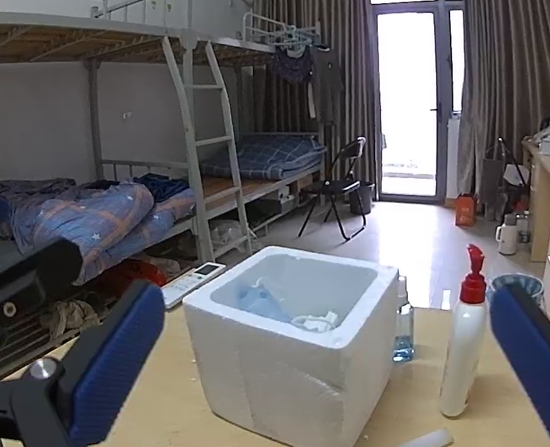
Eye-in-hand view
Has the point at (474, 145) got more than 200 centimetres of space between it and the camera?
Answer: Yes
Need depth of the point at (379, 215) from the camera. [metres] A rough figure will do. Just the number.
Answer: 3.53
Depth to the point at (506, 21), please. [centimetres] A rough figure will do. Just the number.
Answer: 273
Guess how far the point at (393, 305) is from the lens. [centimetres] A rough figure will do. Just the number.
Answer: 42
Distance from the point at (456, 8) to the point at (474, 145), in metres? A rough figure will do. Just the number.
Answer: 1.38
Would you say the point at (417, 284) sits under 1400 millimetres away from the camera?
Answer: No
